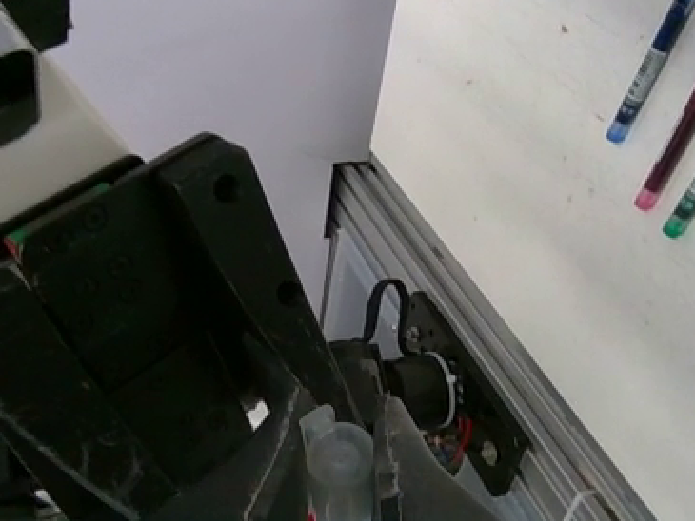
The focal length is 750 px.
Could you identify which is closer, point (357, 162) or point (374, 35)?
point (374, 35)

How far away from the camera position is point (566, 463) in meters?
0.510

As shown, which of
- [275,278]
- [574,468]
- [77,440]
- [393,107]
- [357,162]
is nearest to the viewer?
[77,440]

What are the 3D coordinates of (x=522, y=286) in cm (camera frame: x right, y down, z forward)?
(12.8, 1.9, 54.0)

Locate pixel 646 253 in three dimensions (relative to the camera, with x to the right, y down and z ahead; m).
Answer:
(0.171, -0.004, 0.420)

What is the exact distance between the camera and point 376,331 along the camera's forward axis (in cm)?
79.8

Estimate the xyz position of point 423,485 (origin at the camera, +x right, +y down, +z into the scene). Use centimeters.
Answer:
(1.0, 2.9, 9.2)

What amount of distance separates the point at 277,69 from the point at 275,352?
2.020ft

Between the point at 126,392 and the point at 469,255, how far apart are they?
0.450 meters

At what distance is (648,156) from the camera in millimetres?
416

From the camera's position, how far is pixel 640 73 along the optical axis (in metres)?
0.406

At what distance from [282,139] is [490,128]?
305 mm

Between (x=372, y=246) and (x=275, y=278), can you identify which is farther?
(x=372, y=246)

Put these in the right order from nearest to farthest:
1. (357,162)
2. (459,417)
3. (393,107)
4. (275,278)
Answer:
(275,278)
(459,417)
(393,107)
(357,162)

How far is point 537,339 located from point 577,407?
0.200 ft

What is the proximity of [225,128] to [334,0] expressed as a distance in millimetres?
166

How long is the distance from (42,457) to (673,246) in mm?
338

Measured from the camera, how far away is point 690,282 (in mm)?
390

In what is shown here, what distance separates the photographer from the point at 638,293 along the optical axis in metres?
0.428

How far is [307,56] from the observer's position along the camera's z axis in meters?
0.773

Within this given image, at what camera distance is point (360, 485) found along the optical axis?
0.415ft

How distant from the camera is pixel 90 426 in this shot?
0.179 m

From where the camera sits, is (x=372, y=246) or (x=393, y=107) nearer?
(x=393, y=107)
